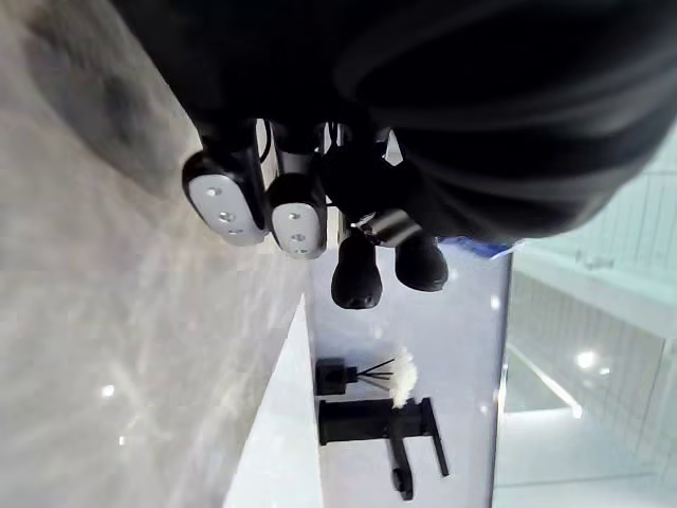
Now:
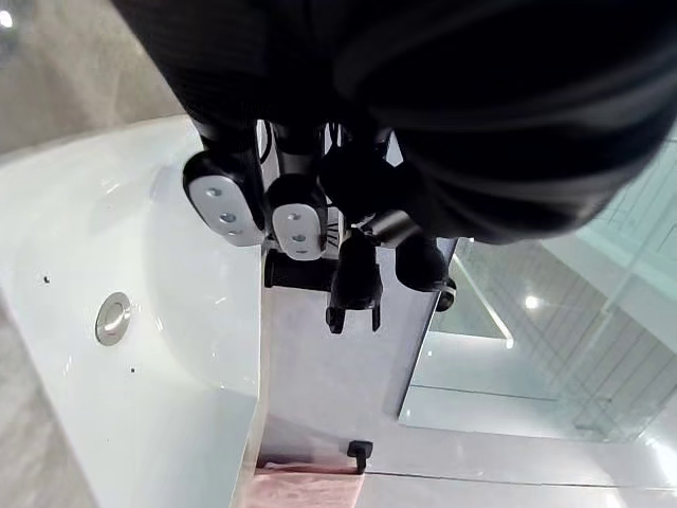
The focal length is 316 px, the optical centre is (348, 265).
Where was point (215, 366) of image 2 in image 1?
out of view
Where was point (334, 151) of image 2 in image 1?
on the gripper
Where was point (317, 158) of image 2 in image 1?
on the gripper
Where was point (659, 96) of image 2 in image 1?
on the gripper
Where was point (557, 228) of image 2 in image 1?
on the gripper
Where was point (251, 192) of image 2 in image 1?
on the gripper
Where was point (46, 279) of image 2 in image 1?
out of view
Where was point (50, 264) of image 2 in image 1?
out of view
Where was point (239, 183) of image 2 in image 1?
on the gripper
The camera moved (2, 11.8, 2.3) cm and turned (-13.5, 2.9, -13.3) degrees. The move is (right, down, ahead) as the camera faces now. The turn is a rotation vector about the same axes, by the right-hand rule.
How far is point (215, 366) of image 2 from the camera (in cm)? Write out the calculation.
In image 1: out of view, so can't triangulate
Depth ≈ 47.2 cm
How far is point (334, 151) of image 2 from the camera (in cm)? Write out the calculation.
In image 1: it moves with the camera, so can't triangulate
Depth ≈ 9.2 cm
